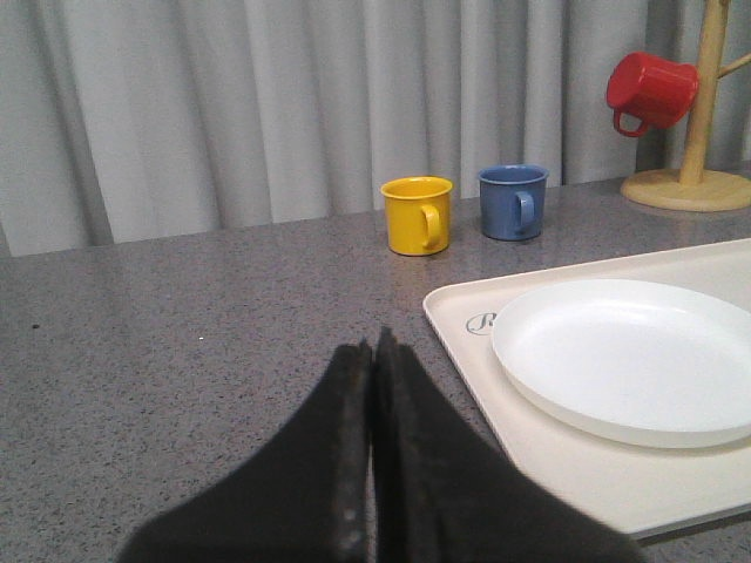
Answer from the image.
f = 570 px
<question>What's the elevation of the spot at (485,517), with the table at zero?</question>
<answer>About 7.3 inches</answer>
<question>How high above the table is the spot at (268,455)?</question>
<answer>About 7.3 inches</answer>
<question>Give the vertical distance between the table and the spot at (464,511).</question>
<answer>About 7.3 inches</answer>
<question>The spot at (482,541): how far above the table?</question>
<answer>About 7.3 inches</answer>
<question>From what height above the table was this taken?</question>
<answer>About 9.3 inches</answer>
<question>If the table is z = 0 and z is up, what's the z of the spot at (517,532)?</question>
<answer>About 7.3 inches</answer>
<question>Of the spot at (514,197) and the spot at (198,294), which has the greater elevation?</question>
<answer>The spot at (514,197)</answer>
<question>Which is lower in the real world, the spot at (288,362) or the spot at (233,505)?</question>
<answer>The spot at (288,362)</answer>
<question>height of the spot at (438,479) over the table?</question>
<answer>About 7.2 inches</answer>
